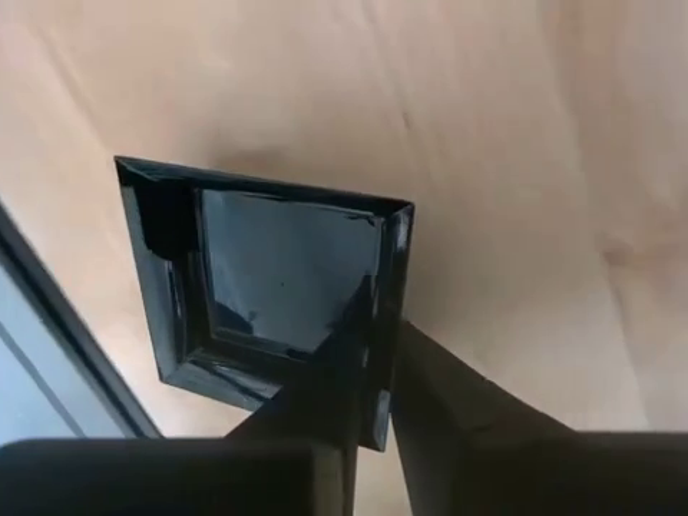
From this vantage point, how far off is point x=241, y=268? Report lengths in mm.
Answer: Around 96 mm
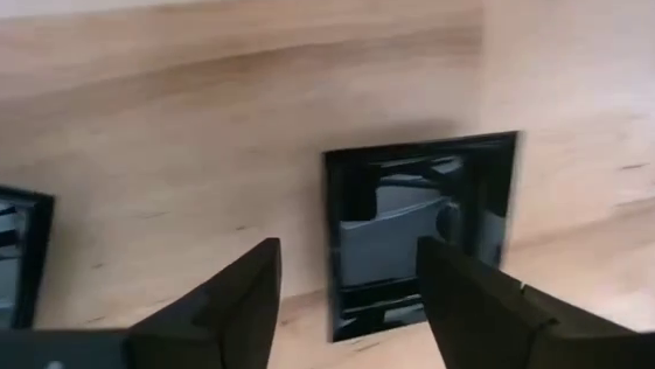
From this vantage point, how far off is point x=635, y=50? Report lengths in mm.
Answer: Around 135 mm
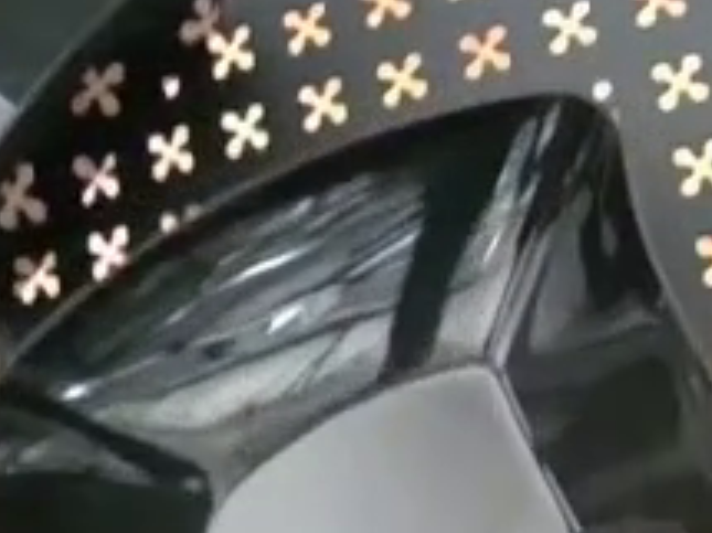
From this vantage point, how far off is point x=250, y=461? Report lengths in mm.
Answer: Around 136 mm
